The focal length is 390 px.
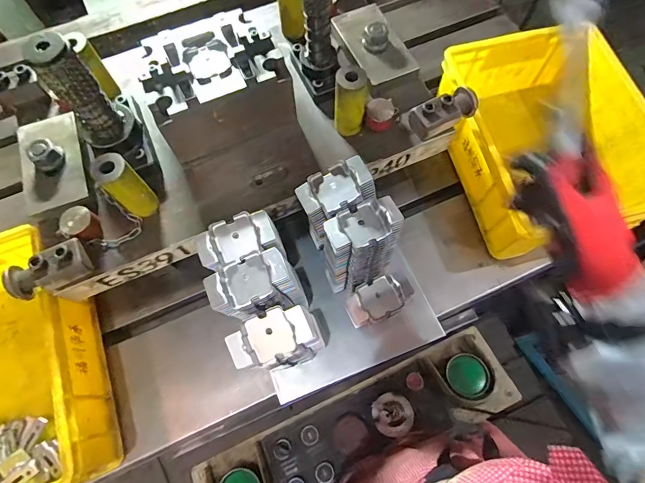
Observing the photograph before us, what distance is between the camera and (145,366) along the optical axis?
0.588 metres

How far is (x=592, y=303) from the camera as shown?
34.1cm

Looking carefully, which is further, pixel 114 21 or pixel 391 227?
pixel 114 21

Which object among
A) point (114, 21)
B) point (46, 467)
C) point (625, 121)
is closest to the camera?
point (46, 467)

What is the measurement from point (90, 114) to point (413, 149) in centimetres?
42.9

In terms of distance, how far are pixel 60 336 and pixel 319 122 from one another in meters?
0.451

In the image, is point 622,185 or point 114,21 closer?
point 622,185

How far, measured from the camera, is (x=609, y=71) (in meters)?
0.622

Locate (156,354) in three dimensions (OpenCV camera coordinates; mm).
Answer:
(-254, 173, 595)

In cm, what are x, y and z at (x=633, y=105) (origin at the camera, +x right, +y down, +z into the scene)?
(48.0, -21.0, 59.9)

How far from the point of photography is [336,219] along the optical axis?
0.464 metres

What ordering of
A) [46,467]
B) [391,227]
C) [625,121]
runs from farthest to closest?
[625,121] > [46,467] > [391,227]

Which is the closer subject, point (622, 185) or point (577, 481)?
point (577, 481)

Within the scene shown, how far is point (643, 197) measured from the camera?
58.9 cm

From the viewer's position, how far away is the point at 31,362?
1.934 ft

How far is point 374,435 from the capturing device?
25.16 inches

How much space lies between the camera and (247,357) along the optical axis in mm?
419

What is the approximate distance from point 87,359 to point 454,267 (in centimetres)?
56.8

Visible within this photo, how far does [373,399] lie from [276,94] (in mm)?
520

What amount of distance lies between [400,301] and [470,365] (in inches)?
9.07

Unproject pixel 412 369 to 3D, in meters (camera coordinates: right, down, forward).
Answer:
(0.162, 0.229, 0.692)

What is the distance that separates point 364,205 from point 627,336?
28.8cm

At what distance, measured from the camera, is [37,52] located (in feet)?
1.319
